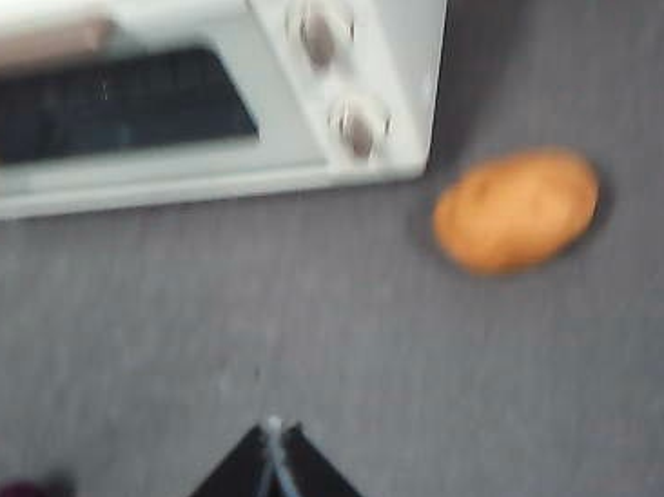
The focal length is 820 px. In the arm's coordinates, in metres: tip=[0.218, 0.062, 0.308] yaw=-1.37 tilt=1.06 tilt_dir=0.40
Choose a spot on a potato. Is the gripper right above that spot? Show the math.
Potato: pixel (517, 211)
Where the gripper would land: below the image
Gap right in the image: about 0.057 m
Gap up in the image: about 0.250 m
Image right, in the arm's axes = (cos(yaw), sin(yaw)) = (cos(-1.37), sin(-1.37)) = (0.199, -0.980)
Image up, in the arm's axes = (-sin(yaw), cos(yaw)) = (0.980, 0.199)
Move = gap right * image right + gap up * image up = 0.057 * (0.199, -0.980) + 0.250 * (0.980, 0.199) = (0.256, -0.006) m
Goal = tip + move = (0.218, 0.062) + (0.256, -0.006) = (0.474, 0.056) m
Distance to move = sqrt(0.256^2 + (-0.006)^2) = 0.256 m
Lined up (within 0.02 m)? 0.256 >= 0.02, so no
